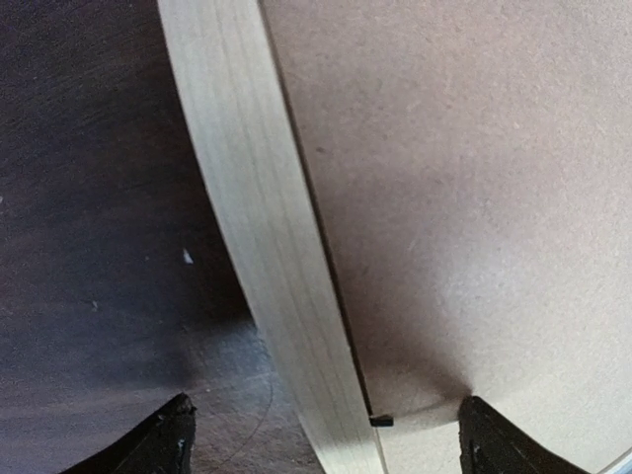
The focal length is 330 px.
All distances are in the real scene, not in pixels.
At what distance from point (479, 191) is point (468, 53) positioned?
3.1 cm

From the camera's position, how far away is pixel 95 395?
10.1cm

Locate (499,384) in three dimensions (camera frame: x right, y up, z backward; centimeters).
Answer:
(5.7, -4.5, -9.2)

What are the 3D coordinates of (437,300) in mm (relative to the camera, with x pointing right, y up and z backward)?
(28, -13, -79)

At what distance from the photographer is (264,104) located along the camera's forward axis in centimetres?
5.5

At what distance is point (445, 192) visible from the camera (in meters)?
0.07

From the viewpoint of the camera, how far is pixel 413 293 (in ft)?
0.26

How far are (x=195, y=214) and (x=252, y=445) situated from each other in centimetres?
9.5

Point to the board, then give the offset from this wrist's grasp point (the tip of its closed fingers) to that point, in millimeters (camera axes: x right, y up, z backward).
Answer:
[474,178], offset (33, 69, 24)

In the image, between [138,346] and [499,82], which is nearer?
[499,82]

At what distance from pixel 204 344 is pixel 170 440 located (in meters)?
0.03

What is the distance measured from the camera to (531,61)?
60mm

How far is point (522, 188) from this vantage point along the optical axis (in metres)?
0.07

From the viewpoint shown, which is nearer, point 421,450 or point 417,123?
point 417,123

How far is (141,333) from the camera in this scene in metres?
0.09

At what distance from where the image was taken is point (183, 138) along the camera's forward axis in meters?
0.08
